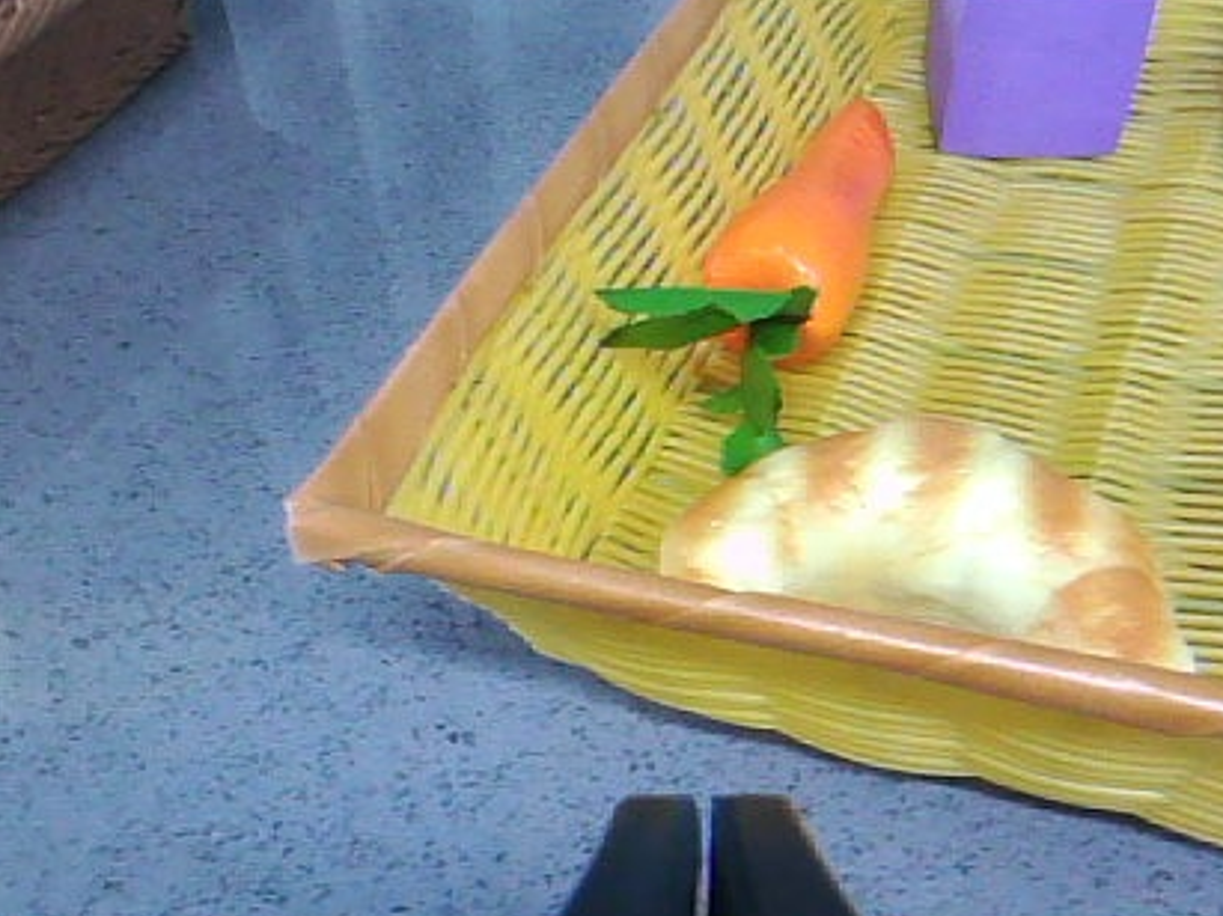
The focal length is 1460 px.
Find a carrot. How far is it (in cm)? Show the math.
Position in the image: (801, 236)
Edge pixels: (775, 183), (865, 270)
Size in pixels = √((865 − 775)² + (270 − 183)²) = 125 px
True size ≈ 3.5 cm
Depth = focal length × true size ÷ size in pixels = 1460 × 3.5 ÷ 125 = 40.9 cm
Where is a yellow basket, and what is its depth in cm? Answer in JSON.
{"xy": [1150, 313], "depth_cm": 41.9}
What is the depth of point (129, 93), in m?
0.538
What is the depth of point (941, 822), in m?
0.306
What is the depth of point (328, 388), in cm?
41.9
